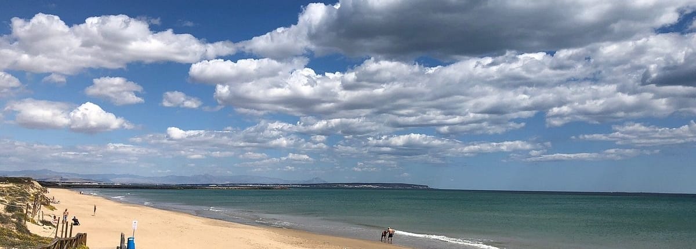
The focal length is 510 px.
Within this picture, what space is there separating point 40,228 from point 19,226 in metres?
5.66

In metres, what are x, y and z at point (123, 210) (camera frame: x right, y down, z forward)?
(-27.18, 10.42, 61.28)

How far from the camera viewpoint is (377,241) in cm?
3856

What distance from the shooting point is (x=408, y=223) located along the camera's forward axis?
5772cm

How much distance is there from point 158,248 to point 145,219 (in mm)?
21979

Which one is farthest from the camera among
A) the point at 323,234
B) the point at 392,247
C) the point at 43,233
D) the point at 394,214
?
the point at 394,214

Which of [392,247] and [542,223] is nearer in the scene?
[392,247]

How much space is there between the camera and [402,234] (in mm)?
44156

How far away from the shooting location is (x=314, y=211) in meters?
79.4

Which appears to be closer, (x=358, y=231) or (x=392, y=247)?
(x=392, y=247)

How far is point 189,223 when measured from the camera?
151 ft

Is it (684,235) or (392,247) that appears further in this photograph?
(684,235)

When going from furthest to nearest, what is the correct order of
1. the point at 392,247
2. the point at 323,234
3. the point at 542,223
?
the point at 542,223
the point at 323,234
the point at 392,247

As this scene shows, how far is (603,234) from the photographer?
163ft

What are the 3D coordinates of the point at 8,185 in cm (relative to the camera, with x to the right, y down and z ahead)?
(-4382, 783, 6550)

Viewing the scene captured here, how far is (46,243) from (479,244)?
28.6 m

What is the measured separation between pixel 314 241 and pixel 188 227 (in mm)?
11866

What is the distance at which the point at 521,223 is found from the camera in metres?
60.0

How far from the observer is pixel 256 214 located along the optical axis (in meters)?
67.8

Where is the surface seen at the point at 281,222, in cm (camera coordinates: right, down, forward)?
(-734, 1072, 5556)

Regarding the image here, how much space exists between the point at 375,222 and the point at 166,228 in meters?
25.2

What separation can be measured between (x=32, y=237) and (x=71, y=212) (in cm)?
2909

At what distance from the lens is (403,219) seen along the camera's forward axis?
207 feet
